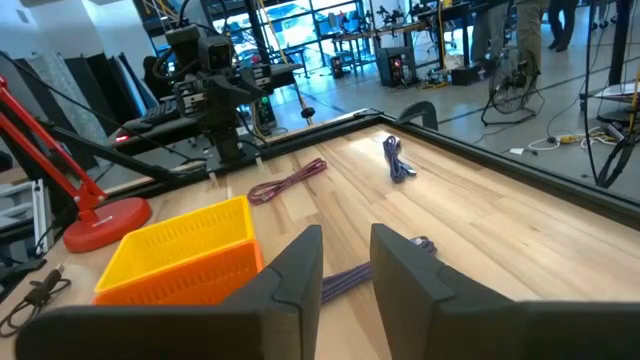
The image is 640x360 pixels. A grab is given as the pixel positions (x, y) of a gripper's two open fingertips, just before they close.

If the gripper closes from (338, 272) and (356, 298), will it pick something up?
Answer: Yes

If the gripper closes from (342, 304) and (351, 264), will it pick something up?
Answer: No

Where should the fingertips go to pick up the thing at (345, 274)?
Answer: [[333, 266], [360, 307]]

